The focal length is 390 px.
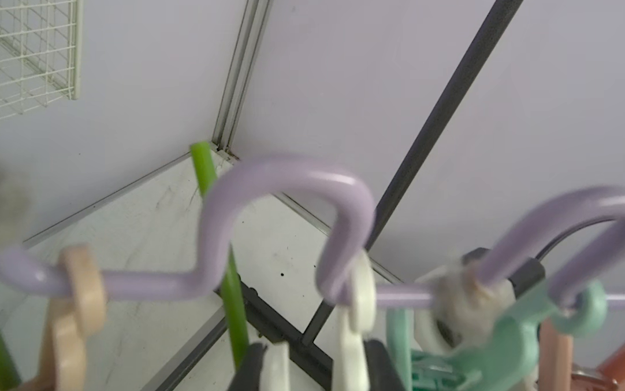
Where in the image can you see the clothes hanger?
(287, 179)

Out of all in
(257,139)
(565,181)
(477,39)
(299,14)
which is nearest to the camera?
(477,39)

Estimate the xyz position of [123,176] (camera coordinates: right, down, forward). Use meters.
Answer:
(-0.299, -0.032, 0.621)

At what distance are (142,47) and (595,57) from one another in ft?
1.907

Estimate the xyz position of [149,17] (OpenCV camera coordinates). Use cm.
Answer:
(-20.8, -21.4, 47.6)

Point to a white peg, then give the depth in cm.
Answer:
[351,329], 9.1 cm

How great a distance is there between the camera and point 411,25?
549 millimetres

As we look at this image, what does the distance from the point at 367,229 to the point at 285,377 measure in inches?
1.36

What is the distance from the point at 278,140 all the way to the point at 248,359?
679 millimetres

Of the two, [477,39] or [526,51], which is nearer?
[477,39]

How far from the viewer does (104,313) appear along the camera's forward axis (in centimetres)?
8.8

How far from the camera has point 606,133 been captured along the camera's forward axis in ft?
1.629

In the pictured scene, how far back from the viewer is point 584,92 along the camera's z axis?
1.599 ft

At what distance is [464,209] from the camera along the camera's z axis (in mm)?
636

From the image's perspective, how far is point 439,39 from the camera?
538mm

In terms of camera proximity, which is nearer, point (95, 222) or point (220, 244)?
point (220, 244)

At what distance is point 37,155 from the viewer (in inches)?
18.03

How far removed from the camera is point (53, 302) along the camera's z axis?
0.087 meters

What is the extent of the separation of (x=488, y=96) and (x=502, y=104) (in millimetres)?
23
